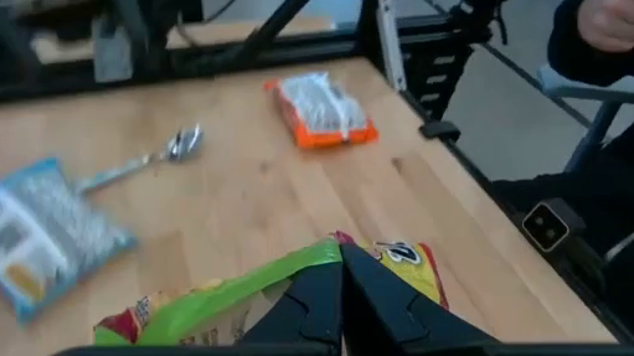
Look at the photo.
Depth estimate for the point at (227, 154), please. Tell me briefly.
I'd estimate 51.5cm.
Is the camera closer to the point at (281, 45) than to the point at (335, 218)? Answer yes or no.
no
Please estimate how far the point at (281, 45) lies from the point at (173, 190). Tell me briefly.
Estimated: 34.8cm.
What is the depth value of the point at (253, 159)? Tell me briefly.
The depth is 51.3cm.
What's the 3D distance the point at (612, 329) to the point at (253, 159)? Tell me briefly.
It's about 42.4cm.
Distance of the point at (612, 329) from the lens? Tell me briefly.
That's 40.3cm.
